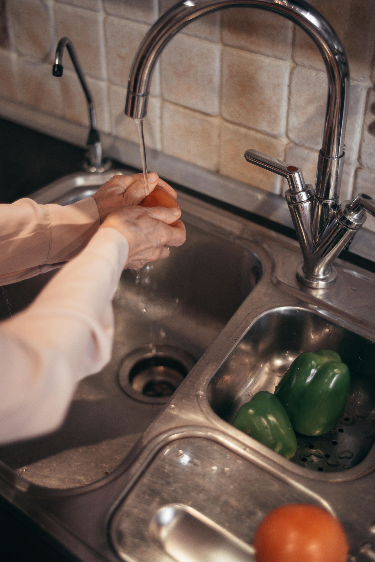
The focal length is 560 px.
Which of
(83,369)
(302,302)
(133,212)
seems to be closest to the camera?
(83,369)

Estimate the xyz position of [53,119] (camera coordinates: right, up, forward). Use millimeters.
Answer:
(-312, 376, 1284)

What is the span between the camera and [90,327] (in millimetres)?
516

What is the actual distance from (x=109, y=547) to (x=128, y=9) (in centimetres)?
91

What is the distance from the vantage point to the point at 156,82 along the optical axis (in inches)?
42.0

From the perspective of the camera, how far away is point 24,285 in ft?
3.34

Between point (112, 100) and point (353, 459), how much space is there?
0.84 m

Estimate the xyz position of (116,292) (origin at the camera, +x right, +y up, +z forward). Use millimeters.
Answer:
(-144, -23, 1125)

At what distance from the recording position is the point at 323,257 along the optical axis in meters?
0.87

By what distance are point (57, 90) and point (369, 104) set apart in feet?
2.37

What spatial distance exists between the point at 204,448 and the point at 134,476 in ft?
0.30

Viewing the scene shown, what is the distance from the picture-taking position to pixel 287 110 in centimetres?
93

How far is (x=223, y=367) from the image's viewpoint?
78 cm

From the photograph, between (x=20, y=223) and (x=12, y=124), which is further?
(x=12, y=124)

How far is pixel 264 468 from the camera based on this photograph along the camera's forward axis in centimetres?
65

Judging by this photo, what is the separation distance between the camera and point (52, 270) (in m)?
0.93

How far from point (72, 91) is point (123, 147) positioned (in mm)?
180

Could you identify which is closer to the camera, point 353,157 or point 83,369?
point 83,369

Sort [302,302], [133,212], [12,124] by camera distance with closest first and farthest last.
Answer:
[133,212]
[302,302]
[12,124]

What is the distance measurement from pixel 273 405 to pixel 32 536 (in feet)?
1.11

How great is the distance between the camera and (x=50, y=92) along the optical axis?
1271mm

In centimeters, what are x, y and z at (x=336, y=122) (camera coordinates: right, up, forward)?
(20, 21, 74)

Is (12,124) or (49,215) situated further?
(12,124)
